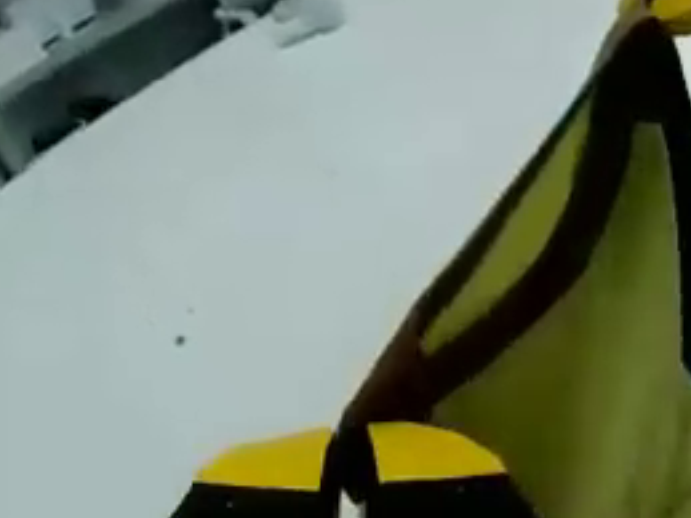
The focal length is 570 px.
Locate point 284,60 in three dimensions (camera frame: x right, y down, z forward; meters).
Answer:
(-0.103, -0.327, 0.894)

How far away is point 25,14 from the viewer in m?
1.802

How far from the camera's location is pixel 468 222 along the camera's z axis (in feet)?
1.577

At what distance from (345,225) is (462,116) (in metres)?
0.205

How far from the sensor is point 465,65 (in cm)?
70.4

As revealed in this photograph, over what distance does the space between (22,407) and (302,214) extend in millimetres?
329

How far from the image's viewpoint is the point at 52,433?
16.31 inches

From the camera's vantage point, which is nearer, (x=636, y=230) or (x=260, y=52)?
(x=636, y=230)

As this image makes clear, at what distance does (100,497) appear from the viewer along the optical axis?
35.9 cm

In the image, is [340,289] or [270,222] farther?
[270,222]

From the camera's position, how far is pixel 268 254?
0.520 metres

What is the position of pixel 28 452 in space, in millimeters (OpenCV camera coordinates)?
(-262, 172, 403)

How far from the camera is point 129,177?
72.2cm

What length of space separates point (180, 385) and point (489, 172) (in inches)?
13.26

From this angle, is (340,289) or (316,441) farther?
(340,289)

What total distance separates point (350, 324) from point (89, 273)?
1.039 ft

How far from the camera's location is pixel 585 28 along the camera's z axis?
0.705 m

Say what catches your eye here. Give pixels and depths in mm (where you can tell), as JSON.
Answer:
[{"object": "white table", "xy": [209, 246], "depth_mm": 554}, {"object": "garment", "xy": [596, 351]}]
